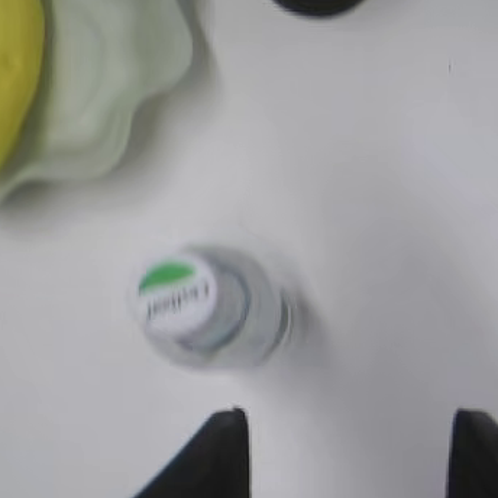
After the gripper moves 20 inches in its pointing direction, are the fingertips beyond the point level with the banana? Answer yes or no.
yes
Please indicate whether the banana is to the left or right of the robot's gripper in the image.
left
